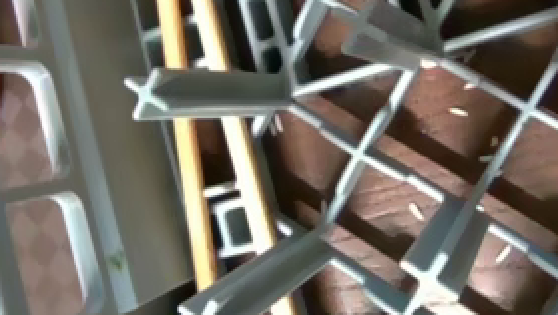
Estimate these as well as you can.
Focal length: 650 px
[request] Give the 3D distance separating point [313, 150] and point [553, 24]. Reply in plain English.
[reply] That's roughly 88 mm.
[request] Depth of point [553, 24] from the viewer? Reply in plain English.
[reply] It's about 191 mm away.
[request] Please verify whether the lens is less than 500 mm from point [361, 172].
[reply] Yes.
